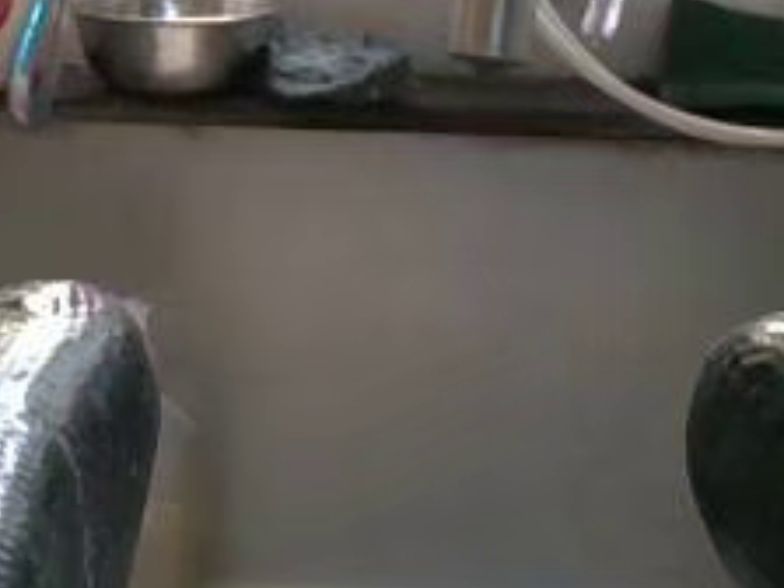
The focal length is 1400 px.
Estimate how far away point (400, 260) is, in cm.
58.5
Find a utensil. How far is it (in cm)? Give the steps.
Position in the image: (169, 43)
Opposite edges: (82, 43), (267, 43)
Apparent size = 267 − 82 = 185 px
Actual size ≈ 7.5 cm
Distance from the camera = focal length × actual size ÷ apparent size = 1400 × 7.5 ÷ 185 = 56.8 cm
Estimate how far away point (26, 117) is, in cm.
56.0
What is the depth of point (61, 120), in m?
0.564
